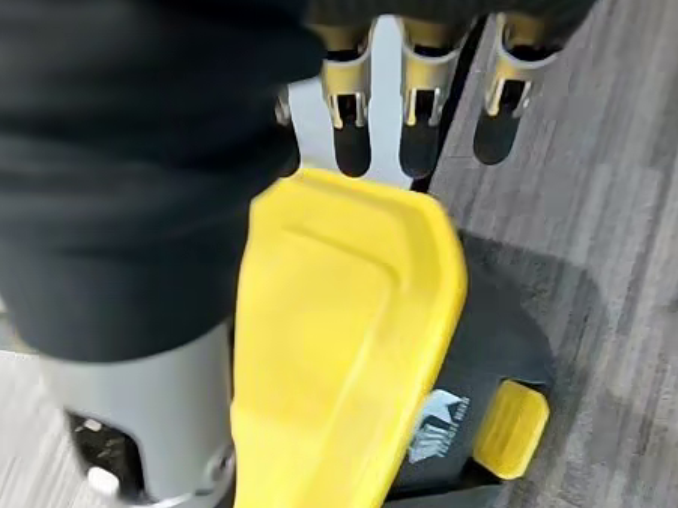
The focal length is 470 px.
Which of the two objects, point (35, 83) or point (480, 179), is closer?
point (35, 83)

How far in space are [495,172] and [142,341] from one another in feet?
2.604

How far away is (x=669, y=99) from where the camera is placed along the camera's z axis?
0.675 metres

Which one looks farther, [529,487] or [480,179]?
[480,179]

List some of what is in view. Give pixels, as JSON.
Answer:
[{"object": "lid", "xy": [337, 346]}]

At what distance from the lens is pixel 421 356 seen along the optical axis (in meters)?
0.326

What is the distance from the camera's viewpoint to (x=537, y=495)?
60.7 centimetres

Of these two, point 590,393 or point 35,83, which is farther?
point 590,393

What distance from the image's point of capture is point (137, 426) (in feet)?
0.241

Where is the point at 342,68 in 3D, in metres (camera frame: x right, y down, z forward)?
(0.001, -0.056, 0.145)

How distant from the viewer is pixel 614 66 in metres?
0.734

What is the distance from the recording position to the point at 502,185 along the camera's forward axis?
0.776 metres

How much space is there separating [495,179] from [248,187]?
0.778 m

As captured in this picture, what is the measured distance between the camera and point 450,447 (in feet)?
1.569

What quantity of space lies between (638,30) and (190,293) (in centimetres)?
88.6

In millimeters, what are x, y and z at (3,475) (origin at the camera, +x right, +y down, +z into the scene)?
(-876, 580, 1214)

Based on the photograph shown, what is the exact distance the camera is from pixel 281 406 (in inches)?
14.79

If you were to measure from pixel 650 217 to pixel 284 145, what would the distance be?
705mm
